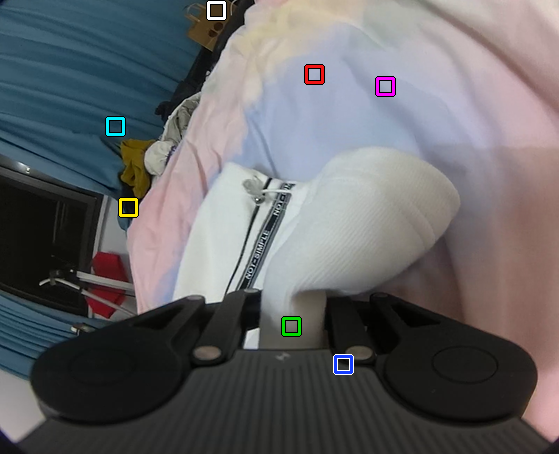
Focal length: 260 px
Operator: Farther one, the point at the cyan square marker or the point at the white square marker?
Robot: The point at the cyan square marker
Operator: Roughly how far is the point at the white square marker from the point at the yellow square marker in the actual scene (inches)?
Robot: 41.5 in
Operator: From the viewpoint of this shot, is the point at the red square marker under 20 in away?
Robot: Yes
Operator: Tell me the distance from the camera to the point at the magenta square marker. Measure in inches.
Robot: 6.4 in
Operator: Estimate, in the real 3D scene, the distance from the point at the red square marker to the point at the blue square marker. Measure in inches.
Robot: 10.2 in
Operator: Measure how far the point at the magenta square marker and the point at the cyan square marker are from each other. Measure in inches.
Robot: 56.6 in
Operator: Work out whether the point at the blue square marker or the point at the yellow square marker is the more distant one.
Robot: The point at the yellow square marker
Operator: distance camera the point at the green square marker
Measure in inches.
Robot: 3.2 in
